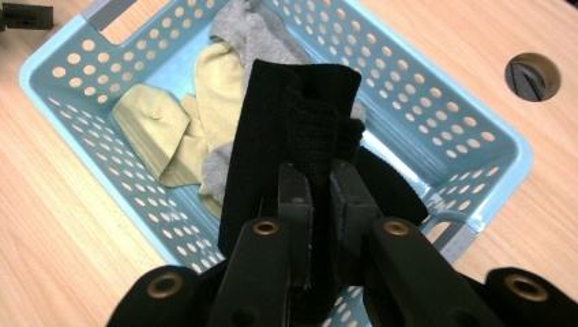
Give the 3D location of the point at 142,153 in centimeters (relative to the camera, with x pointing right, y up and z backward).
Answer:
(-13.0, 0.9, -26.3)

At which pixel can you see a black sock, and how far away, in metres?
(300, 128), 0.095 metres

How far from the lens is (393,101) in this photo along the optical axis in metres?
0.250

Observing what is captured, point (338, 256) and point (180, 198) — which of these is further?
point (180, 198)

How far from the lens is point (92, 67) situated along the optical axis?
239 millimetres

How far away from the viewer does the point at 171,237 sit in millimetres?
196

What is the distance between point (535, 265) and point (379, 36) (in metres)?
0.227

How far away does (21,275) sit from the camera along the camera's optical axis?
0.874 feet

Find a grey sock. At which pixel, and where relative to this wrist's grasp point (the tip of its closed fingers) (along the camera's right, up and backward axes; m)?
[252,32], offset (-0.042, 0.127, -0.159)

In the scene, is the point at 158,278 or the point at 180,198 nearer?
the point at 158,278

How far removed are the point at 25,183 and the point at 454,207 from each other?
0.373m

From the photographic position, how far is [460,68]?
0.279m

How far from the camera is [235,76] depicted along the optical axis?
0.919 feet

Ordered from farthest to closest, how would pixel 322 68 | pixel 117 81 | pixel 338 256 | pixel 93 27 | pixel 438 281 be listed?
1. pixel 117 81
2. pixel 93 27
3. pixel 322 68
4. pixel 338 256
5. pixel 438 281

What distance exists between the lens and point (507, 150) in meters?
0.188

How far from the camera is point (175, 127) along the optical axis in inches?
10.56

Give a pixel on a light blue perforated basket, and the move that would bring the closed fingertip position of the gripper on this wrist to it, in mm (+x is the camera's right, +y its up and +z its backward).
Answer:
(477, 157), offset (131, 11, -104)

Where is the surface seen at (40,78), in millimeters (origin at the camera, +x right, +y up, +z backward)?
(-181, 62, -214)

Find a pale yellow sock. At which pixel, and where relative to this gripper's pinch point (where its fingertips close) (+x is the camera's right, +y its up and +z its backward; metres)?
[173, 116], offset (-0.114, 0.049, -0.159)

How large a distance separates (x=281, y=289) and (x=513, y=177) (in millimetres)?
185

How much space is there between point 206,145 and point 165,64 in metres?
0.096
